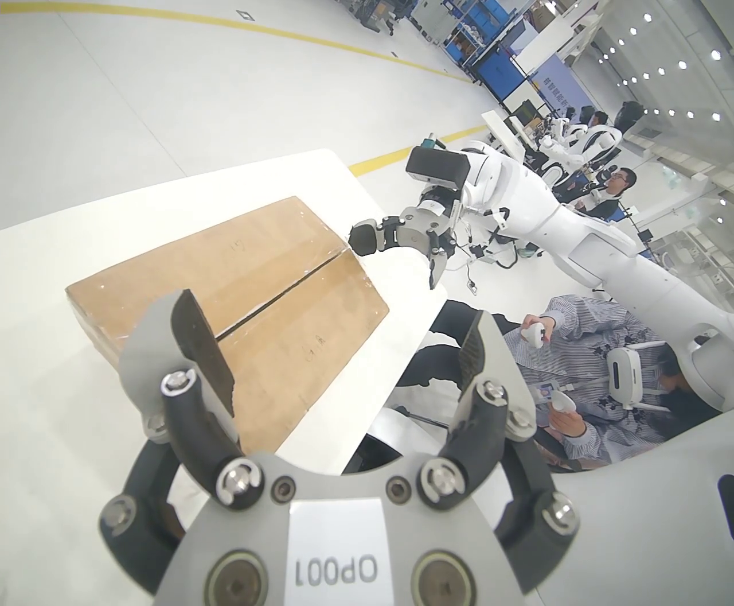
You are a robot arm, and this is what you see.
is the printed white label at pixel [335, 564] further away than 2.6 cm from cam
yes
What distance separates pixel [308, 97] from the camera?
212.4 cm
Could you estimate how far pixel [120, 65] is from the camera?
124.5 cm
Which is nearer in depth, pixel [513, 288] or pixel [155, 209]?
pixel [155, 209]
